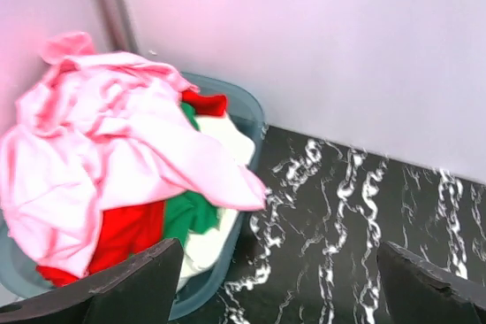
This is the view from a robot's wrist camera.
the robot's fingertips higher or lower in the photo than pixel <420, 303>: Higher.
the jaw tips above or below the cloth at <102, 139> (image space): Below.
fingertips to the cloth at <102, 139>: 274 millimeters.
